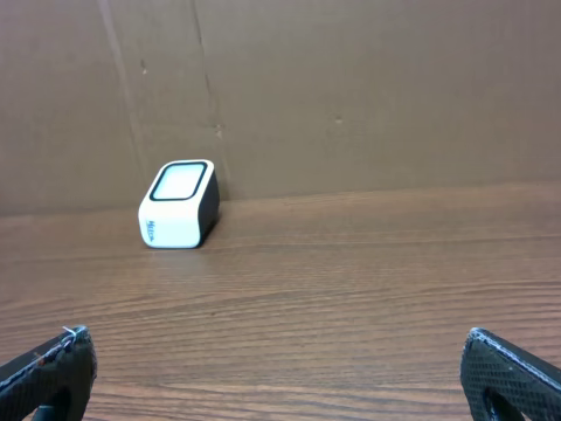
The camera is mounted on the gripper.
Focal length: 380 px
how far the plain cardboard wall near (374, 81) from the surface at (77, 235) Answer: Approximately 52.4 centimetres.
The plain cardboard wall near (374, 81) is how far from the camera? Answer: It's 55.8 centimetres away.
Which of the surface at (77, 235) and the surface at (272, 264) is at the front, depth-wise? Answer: It looks like the surface at (272, 264) is nearer.
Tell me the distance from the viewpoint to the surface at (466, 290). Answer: That's 38.1 centimetres.
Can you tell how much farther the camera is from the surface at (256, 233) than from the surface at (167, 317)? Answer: Estimated 14.4 centimetres.
